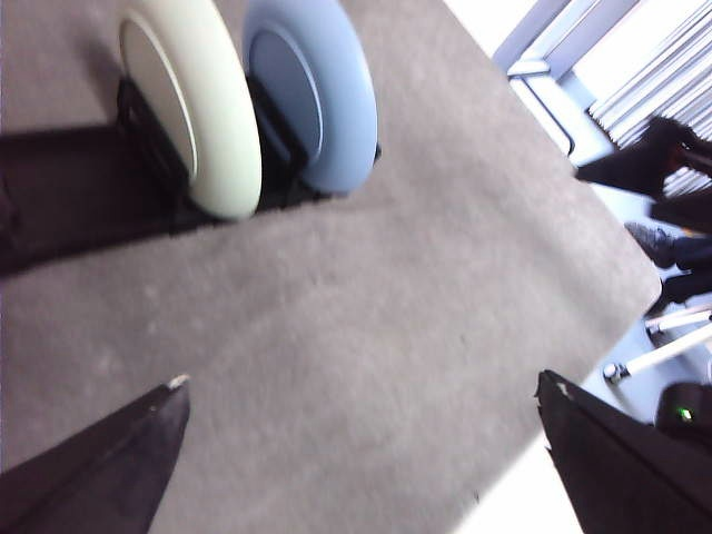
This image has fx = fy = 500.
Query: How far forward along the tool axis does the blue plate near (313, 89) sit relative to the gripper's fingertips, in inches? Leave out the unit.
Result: 12.2
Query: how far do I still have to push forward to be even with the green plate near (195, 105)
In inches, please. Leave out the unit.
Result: 8.9
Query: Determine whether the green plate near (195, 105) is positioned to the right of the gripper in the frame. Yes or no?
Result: no
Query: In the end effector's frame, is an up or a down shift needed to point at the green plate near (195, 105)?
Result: up
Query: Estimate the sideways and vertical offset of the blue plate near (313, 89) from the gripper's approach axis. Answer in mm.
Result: left by 41 and up by 63
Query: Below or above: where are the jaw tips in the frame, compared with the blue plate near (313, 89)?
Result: below
